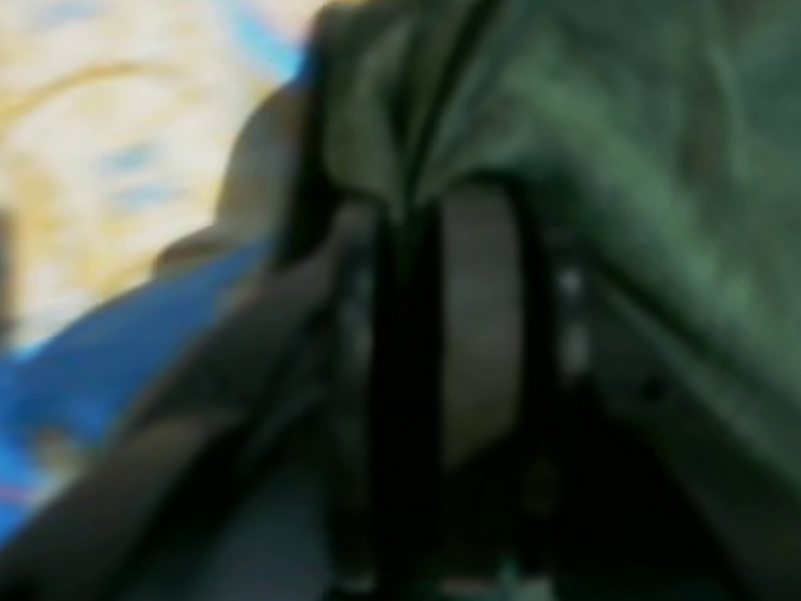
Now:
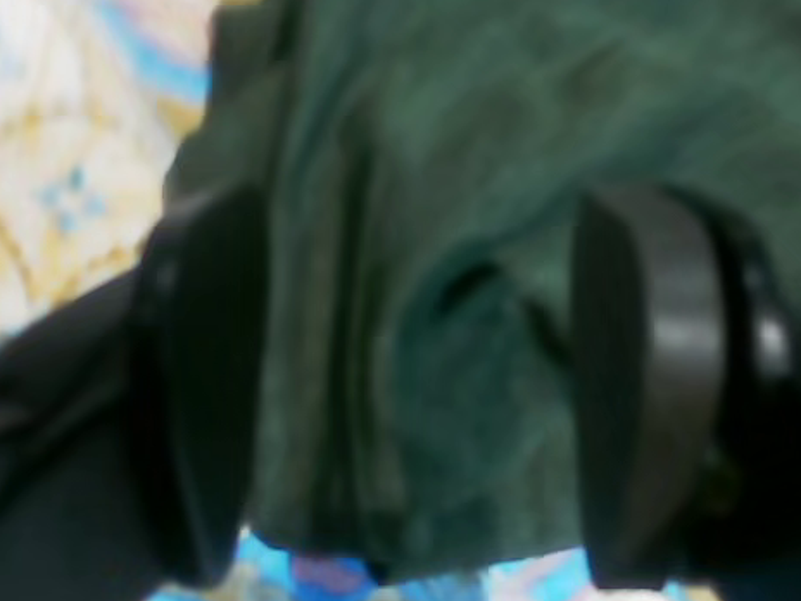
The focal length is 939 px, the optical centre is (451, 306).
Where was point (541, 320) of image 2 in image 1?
hidden
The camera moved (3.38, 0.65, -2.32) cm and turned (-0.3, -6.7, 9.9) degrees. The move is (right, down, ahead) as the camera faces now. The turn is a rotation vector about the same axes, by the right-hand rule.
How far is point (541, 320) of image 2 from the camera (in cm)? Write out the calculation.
Same point in image 1: hidden, so can't triangulate
Estimated depth ≈ 16.1 cm
